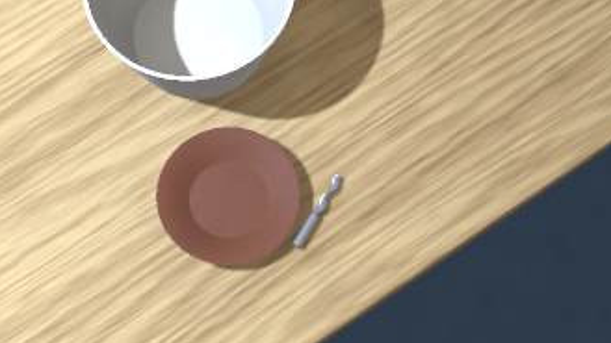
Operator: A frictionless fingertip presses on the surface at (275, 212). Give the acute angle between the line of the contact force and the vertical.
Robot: 28 degrees
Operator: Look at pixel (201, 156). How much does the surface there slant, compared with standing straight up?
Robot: 61 degrees
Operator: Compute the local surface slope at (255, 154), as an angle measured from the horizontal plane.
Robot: 29 degrees
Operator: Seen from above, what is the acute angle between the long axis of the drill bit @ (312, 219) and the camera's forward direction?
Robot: 27 degrees
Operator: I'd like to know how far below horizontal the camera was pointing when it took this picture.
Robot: 72 degrees
